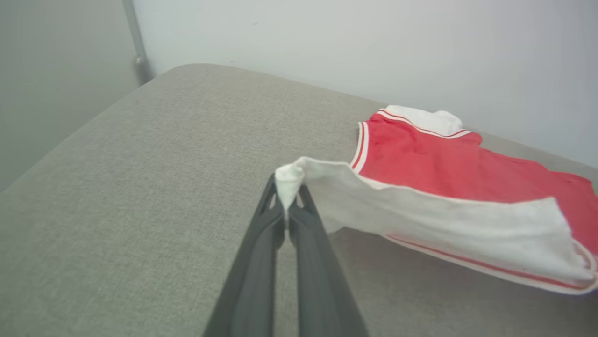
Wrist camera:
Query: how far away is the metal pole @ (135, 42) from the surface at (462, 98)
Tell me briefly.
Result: About 937 millimeters.
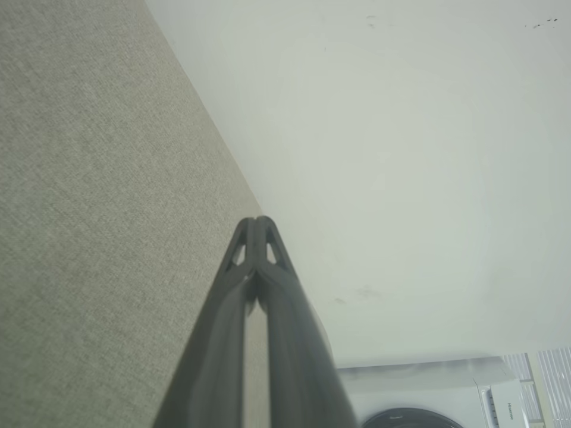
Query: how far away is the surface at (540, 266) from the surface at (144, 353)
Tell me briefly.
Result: About 972 millimeters.
